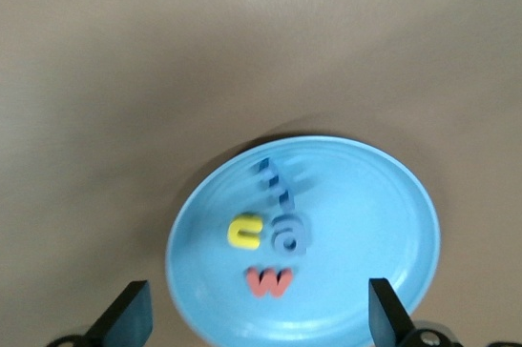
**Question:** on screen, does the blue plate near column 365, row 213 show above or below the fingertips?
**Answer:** above

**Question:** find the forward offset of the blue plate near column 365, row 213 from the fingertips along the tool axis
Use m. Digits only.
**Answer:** 0.115

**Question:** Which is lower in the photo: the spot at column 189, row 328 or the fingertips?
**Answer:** the spot at column 189, row 328

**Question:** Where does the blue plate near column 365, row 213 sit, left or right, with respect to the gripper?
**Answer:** right

